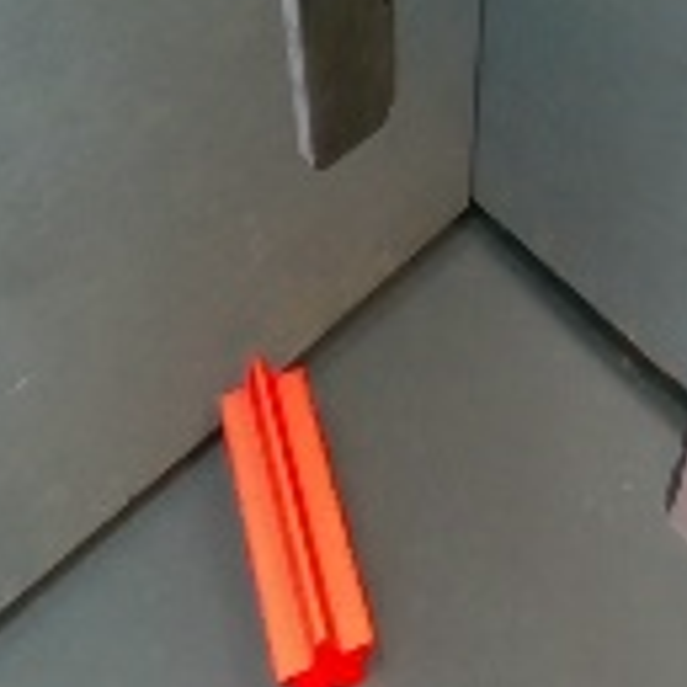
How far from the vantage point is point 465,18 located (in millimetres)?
409

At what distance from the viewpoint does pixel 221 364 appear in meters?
0.357

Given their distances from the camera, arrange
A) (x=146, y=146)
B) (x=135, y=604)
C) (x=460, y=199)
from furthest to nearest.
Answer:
(x=460, y=199)
(x=146, y=146)
(x=135, y=604)

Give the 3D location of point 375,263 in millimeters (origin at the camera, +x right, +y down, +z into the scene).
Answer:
(16, -27, 387)

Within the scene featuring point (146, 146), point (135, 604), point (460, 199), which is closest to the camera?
point (135, 604)

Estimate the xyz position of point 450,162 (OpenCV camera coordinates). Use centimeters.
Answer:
(5.2, -6.4, 40.5)

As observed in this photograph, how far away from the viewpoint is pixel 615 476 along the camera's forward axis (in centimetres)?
33.1

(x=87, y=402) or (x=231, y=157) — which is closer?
(x=87, y=402)

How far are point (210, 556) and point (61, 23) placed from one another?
160 mm

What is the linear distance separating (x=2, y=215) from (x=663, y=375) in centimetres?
26.8

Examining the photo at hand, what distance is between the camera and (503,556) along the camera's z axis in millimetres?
318

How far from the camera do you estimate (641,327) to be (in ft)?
1.151

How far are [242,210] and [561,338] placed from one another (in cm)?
14.6

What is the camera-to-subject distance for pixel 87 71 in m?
0.339

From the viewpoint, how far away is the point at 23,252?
0.328 m

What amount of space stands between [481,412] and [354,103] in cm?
21.9

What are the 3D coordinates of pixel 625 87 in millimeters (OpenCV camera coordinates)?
(125, -85, 365)

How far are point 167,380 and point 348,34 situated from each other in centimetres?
22.4

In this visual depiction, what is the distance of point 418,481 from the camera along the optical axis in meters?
0.340

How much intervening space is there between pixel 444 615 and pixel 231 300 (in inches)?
5.23

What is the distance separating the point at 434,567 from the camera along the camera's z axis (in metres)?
0.319

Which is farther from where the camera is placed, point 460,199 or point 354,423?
point 460,199

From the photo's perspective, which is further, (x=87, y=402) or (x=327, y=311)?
(x=327, y=311)
